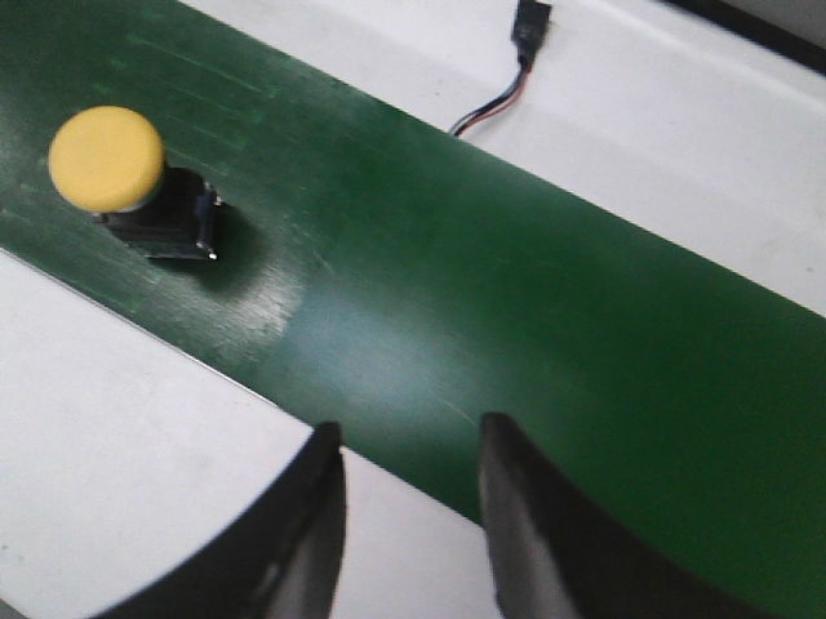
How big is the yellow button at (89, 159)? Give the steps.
Physical span: about 3.6 cm
Opposite edges: (49, 159), (163, 159)
Span in pixels = 163 - 49 = 114 px
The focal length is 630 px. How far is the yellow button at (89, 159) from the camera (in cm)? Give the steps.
Distance from the camera = focal length * physical span / span in pixels = 630 * 3.6 / 114 = 19.9 cm
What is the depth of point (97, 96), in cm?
30.3
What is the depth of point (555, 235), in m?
0.283
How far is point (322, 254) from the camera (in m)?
0.282
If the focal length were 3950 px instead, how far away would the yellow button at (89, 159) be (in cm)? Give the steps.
Distance from the camera = focal length * physical span / span in pixels = 3950 * 3.6 / 114 = 124.7 cm
